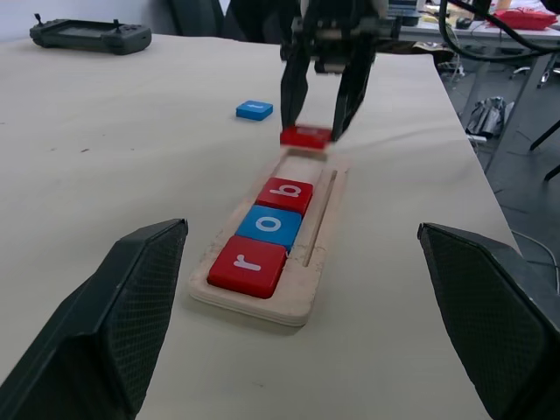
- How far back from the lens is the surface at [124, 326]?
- Around 62 mm
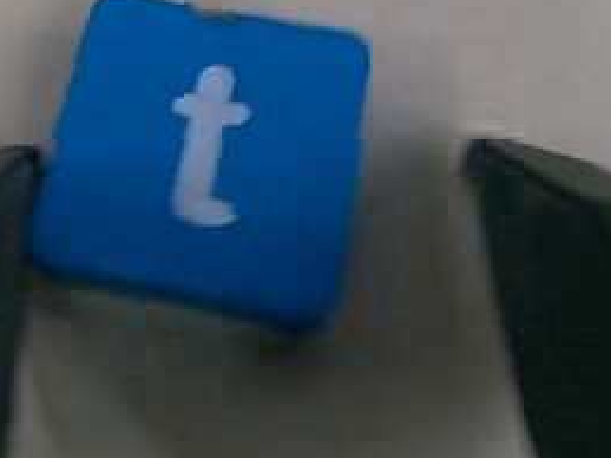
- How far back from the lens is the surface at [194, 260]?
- Around 92 mm
